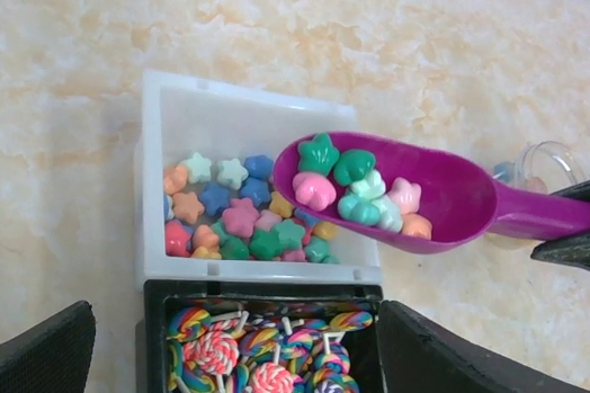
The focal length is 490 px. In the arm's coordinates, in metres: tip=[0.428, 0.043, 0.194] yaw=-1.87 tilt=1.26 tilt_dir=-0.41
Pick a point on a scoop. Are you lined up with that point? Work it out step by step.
Scoop: pixel (472, 206)
Where the gripper would land if lowered vertically: (169, 360)
Offset right in the image: about 0.157 m
Offset up in the image: about 0.087 m
Image right, in the arm's axes = (cos(yaw), sin(yaw)) = (cos(-1.87), sin(-1.87)) = (-0.295, -0.956)
Image up, in the arm's axes = (-sin(yaw), cos(yaw)) = (0.956, -0.295)
Move = offset right * image right + offset up * image up = 0.157 * (-0.295, -0.956) + 0.087 * (0.956, -0.295) = (0.037, -0.176) m
New position = tip + move = (0.428, 0.043) + (0.037, -0.176) = (0.465, -0.133) m
Distance to move = sqrt(0.037^2 + (-0.176)^2) = 0.180 m
Lined up (within 0.02 m)? 0.180 >= 0.02, so no
